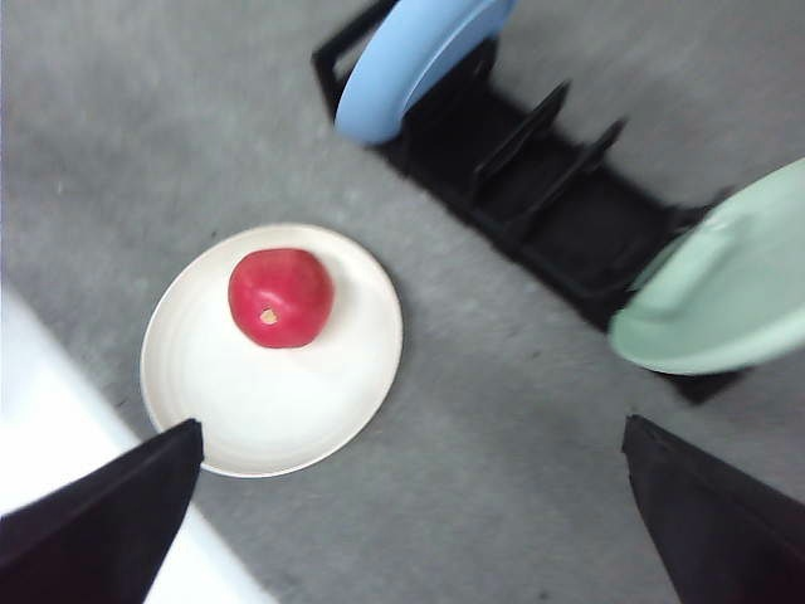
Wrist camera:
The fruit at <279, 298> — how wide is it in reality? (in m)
0.074 metres
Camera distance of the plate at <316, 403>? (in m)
0.440 metres
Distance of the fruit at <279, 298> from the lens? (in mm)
392 millimetres
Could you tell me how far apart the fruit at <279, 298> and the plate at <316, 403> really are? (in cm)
9.5 centimetres
